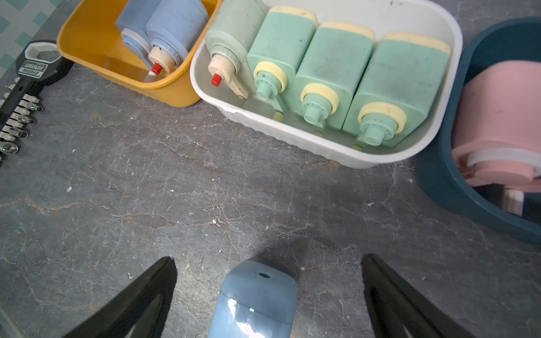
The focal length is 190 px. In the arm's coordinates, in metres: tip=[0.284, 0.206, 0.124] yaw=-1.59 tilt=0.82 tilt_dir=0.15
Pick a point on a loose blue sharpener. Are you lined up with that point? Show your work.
Loose blue sharpener: at (257, 298)
Where the gripper would land if lowered straight down: (287, 252)
Error right in the picture ≈ -0.015 m
Error up in the picture ≈ -0.020 m
Picture right, in the arm's axes = (cos(yaw), sin(yaw)) = (cos(-1.59), sin(-1.59)) = (-0.019, -1.000)
Picture up, in the arm's axes = (-sin(yaw), cos(yaw)) = (1.000, -0.019)
Move = error right · picture right + error up · picture up = -0.015 · (-0.019, -1.000) + (-0.020) · (1.000, -0.019) = (-0.020, 0.015) m
Target = tip + move = (0.284, 0.206) + (-0.020, 0.015) = (0.264, 0.221) m
Length of the move = √((-0.020)² + 0.015²) = 0.025 m
Lined up (within 0.02 m)? 0.025 ≥ 0.02, so no
